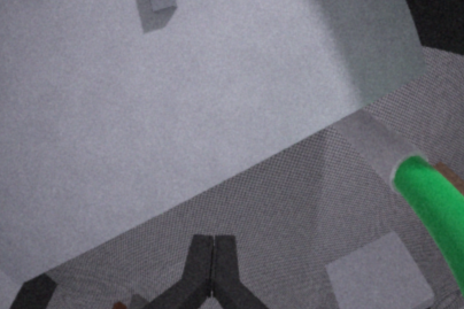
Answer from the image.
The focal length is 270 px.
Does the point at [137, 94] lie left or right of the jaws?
left
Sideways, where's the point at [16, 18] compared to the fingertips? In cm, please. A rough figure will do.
33 centimetres left
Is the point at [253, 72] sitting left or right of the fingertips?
right
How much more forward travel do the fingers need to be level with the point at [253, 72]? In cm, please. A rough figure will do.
27 centimetres
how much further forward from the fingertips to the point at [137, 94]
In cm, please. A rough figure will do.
26 centimetres
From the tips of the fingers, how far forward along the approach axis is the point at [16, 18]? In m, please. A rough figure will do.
0.25 metres
